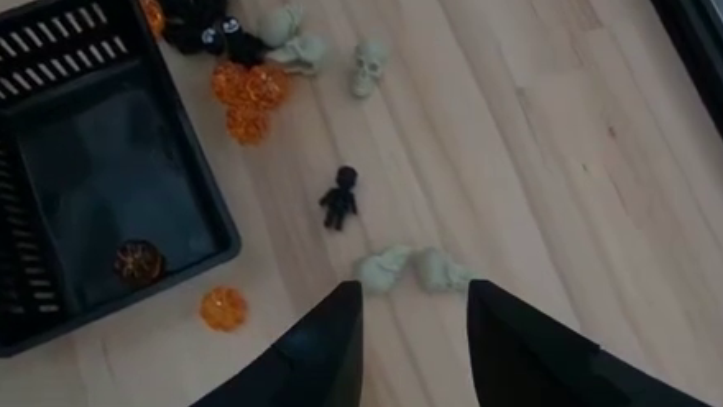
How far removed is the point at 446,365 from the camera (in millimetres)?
283

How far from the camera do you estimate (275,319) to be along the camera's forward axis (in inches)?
11.10

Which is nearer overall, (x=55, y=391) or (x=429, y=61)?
(x=55, y=391)

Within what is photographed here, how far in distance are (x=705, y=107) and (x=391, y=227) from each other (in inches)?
8.42

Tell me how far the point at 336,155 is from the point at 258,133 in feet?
0.148

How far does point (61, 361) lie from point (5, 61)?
0.513ft

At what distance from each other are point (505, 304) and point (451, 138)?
0.757ft

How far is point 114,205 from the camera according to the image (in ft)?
0.947

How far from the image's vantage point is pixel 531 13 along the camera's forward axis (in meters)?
0.340

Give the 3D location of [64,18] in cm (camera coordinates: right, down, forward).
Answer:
(-14.9, -9.3, 26.8)

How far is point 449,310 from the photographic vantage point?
290 mm

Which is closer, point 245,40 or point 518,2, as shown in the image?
point 245,40

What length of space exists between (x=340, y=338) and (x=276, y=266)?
216 millimetres

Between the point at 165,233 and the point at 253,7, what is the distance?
146mm

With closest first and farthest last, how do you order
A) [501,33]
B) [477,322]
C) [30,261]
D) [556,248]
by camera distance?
[477,322] < [30,261] < [556,248] < [501,33]

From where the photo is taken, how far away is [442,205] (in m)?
0.304

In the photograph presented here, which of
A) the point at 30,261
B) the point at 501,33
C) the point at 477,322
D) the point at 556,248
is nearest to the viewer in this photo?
the point at 477,322

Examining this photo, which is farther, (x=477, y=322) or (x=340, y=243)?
(x=340, y=243)

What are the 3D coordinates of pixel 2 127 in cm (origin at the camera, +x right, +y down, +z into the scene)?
(-19.7, -4.2, 29.1)

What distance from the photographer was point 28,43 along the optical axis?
10.62 inches

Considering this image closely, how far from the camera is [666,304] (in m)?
0.300

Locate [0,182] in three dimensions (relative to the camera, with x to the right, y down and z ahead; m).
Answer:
(-0.184, -0.010, 0.270)

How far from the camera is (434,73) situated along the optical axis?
32.4 centimetres
